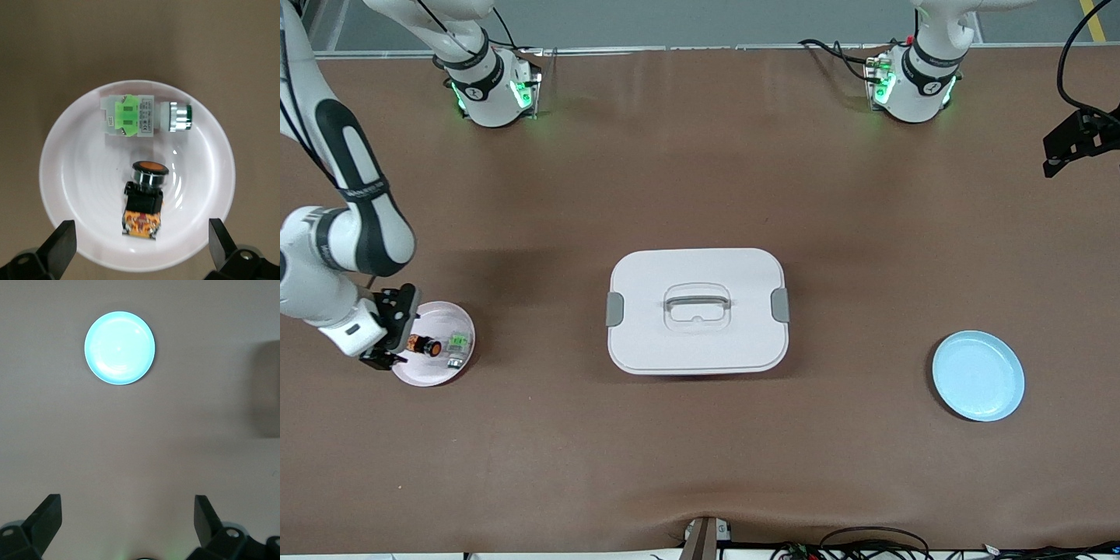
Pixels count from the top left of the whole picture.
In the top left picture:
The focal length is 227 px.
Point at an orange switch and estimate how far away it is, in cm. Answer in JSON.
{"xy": [146, 198], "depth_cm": 21.0}
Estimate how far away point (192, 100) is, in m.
0.21
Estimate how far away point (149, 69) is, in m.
0.22
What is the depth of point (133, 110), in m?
0.20
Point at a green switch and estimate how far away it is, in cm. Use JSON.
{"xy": [144, 116], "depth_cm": 20.1}
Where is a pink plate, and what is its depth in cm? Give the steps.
Position in the image: (74, 175)
Edges: (71, 104), (203, 246)
Size in the image = √((203 - 71)² + (246 - 104)²) = 194 px
Physical size ≈ 19.0 cm
Distance from the camera = focal length × physical size / size in the image = 227 × 19.0 / 194 = 22.2 cm
